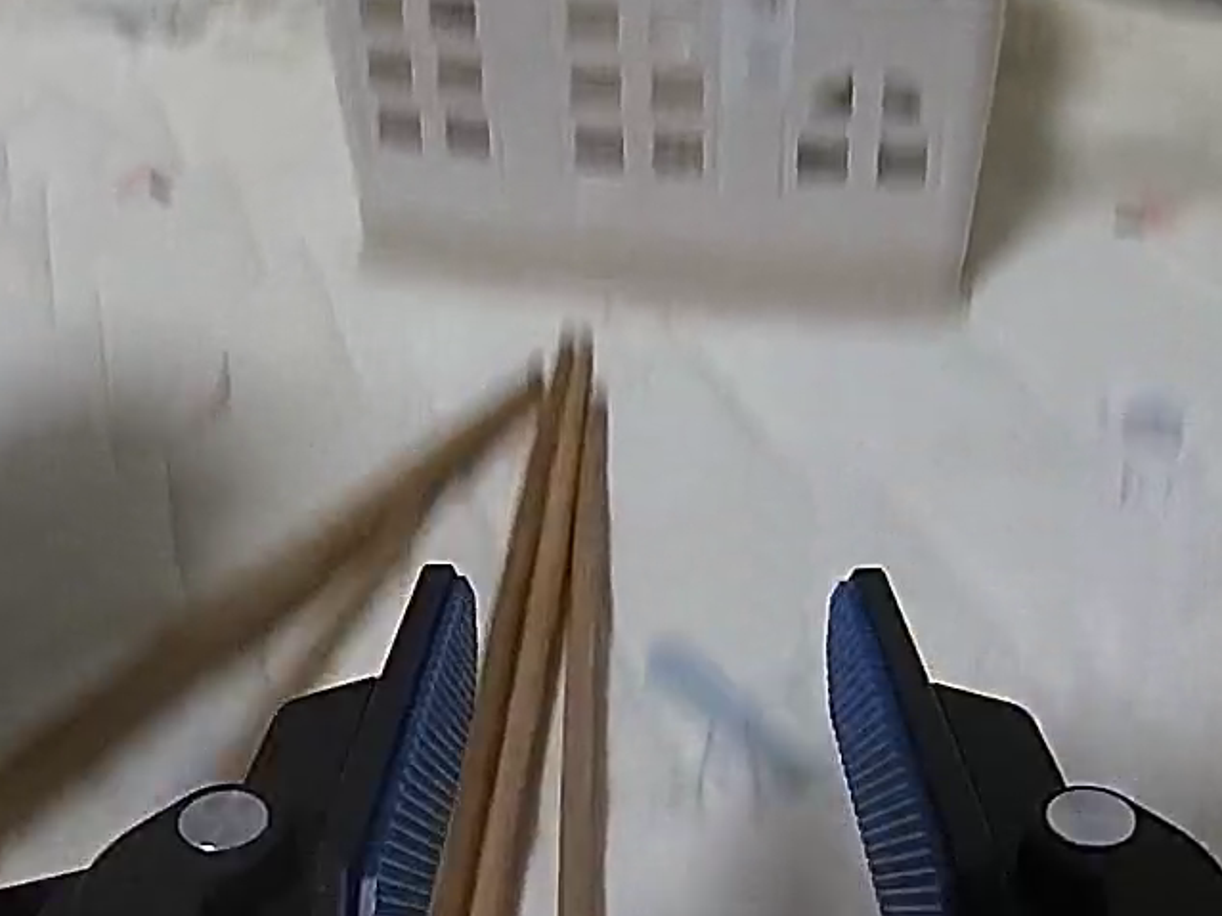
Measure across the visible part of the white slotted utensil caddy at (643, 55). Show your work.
Actual span ≈ 18.8 cm
Opposite edges: (329, 55), (999, 55)
Apparent span = 999 - 329 = 670 px
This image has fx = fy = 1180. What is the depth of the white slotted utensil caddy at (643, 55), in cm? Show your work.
Distance = focal length × actual span / apparent span = 1180 × 18.8 / 670 = 33.1 cm
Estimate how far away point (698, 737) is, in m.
0.234
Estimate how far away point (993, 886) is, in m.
0.073
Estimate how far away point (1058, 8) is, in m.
0.389
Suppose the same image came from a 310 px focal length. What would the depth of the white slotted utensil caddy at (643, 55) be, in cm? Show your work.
Distance = focal length × actual span / apparent span = 310 × 18.8 / 670 = 8.7 cm
